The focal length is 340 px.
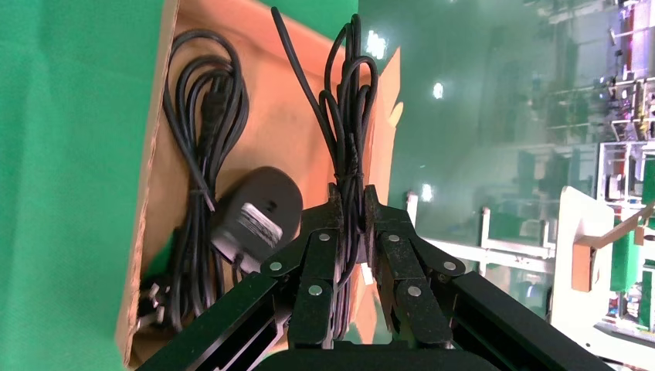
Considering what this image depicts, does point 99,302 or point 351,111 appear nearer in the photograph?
point 351,111

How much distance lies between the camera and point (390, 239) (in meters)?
0.11

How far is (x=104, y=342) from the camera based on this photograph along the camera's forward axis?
228mm

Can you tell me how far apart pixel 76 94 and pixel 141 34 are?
0.06m

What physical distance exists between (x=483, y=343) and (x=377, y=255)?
0.136 feet

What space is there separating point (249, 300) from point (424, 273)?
0.169 feet

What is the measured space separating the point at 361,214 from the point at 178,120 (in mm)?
183

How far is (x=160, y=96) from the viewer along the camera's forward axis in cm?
24.0

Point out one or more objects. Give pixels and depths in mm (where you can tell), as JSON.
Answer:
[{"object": "black mouse", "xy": [259, 212], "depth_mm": 294}, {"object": "thin mouse cable", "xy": [349, 108]}, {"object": "box floor", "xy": [286, 116], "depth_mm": 333}]

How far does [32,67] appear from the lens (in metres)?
0.20

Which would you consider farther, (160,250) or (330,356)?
(160,250)

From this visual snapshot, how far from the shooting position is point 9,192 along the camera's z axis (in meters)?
0.20

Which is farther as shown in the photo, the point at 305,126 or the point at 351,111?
the point at 305,126

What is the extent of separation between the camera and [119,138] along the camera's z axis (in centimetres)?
23.4

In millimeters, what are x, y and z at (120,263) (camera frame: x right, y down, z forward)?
(-147, 52, 234)

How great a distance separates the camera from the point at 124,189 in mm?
236

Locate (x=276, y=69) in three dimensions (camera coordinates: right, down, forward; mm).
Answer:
(-51, -114, 323)

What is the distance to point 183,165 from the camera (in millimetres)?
267
